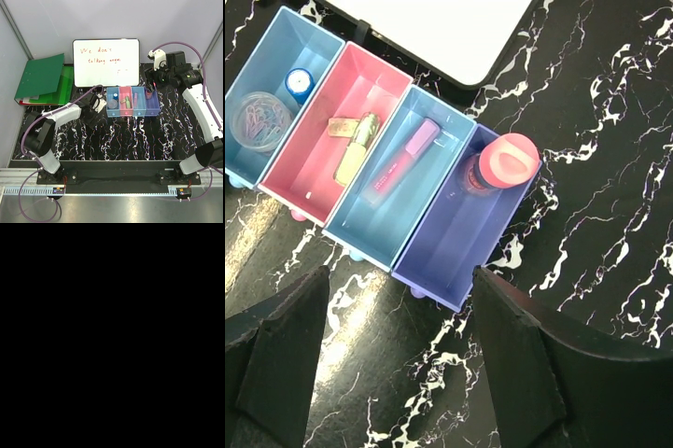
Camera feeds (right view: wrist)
Please estimate how far the purple-blue bin at (450, 246) lies ahead of the gripper tips along its pointing axis.
17.1 centimeters
Is the gripper more to the left than the pink bin at (366, 84) is?
no
how much further forward from the jaw tips to the pink marker at (403, 159)
23.7 centimeters
